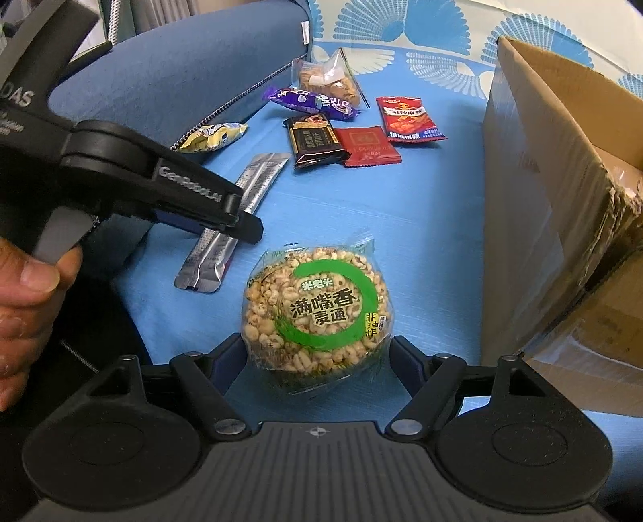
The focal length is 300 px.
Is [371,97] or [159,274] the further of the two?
[371,97]

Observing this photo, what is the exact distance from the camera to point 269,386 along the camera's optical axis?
15.5cm

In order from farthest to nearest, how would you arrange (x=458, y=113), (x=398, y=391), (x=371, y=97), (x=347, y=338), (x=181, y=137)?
(x=371, y=97) → (x=458, y=113) → (x=181, y=137) → (x=398, y=391) → (x=347, y=338)

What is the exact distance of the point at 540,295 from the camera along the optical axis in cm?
9.1

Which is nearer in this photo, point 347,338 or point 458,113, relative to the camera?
point 347,338

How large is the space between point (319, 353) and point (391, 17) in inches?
24.31

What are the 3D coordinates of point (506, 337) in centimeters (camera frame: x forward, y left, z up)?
(12.0, -8.9, -3.2)

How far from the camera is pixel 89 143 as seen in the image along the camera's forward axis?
0.246 feet

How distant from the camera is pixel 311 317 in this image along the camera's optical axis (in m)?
0.12

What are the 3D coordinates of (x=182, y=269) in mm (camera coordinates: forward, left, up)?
(206, 101, 0)

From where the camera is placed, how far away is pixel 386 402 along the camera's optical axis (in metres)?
0.14

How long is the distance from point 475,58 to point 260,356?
62.0cm

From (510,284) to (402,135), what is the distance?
0.22 meters

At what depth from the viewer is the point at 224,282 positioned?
0.660 ft

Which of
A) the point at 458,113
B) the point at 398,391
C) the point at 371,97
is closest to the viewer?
the point at 398,391

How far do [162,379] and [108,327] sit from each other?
0.455ft

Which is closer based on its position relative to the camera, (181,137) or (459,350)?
(459,350)

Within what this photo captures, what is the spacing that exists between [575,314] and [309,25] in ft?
2.08

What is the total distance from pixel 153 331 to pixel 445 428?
191 millimetres

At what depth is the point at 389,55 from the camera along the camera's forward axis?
0.47m

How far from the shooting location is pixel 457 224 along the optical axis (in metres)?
0.22

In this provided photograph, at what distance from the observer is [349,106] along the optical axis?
325mm

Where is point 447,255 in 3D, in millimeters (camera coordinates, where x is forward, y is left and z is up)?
(200, -92, 10)
